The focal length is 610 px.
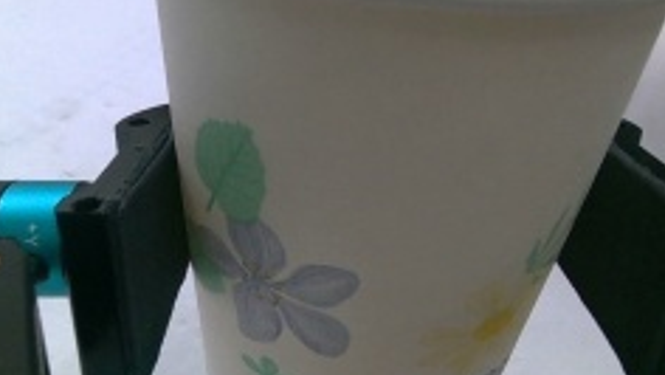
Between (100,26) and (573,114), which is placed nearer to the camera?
(573,114)

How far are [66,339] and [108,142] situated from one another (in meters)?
0.097

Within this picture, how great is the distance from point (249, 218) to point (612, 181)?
0.162 feet

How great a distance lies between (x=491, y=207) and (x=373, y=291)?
0.056 feet

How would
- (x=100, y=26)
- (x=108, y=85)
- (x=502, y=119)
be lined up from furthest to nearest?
(x=100, y=26), (x=108, y=85), (x=502, y=119)

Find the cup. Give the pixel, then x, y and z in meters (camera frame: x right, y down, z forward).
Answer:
(409, 153), at (0.007, -0.003, 0.059)

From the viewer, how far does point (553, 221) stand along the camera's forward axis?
7.2 cm

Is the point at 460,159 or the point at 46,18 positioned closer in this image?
the point at 460,159

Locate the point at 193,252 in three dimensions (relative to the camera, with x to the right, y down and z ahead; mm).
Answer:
(-20, 9, 88)

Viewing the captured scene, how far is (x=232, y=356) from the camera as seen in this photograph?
8.9cm

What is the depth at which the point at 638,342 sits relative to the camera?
82 mm

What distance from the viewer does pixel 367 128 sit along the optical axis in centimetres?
5.8

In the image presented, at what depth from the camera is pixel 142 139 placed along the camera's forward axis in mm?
86

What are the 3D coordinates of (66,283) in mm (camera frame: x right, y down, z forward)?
(-34, 12, 78)

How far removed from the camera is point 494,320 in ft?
0.261

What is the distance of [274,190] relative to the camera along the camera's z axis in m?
0.066

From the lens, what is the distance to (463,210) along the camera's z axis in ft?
0.209

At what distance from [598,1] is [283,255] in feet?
0.139
